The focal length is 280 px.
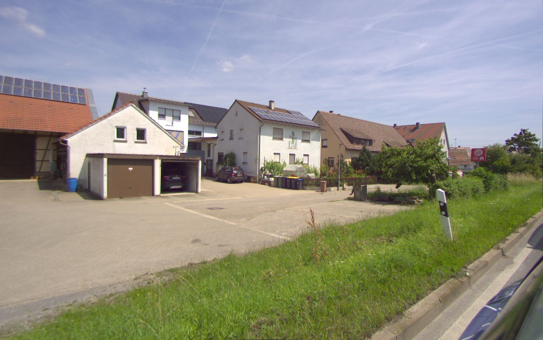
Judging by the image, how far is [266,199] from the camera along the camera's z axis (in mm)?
18274

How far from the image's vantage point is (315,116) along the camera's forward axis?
45031mm

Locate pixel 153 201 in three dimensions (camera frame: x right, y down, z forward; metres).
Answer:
(-6.22, 1.84, 15.27)

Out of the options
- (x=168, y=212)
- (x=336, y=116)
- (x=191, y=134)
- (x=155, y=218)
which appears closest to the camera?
(x=155, y=218)

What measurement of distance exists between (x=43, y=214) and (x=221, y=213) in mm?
6975

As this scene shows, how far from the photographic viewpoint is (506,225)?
20.9 feet

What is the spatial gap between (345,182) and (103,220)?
67.6 feet

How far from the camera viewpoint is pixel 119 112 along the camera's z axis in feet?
70.4

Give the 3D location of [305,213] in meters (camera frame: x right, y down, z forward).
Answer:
(1.62, 1.93, 11.96)

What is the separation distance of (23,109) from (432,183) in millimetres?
35932

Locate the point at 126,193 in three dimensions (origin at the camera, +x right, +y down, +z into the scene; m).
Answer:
(-8.36, 1.54, 16.59)

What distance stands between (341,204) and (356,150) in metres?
29.0

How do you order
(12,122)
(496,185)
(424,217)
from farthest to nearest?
(12,122), (496,185), (424,217)

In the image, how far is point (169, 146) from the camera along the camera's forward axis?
24044mm

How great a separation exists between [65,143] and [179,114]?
1742cm

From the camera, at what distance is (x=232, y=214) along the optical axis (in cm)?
1188

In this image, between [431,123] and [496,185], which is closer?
[496,185]

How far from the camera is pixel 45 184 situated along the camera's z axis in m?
23.8

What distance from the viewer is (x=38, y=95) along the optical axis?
3025 cm

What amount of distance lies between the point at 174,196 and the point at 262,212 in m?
7.76

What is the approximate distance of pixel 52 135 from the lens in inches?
1126

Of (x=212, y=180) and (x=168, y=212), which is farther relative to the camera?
(x=212, y=180)

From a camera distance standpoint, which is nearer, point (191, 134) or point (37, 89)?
point (37, 89)
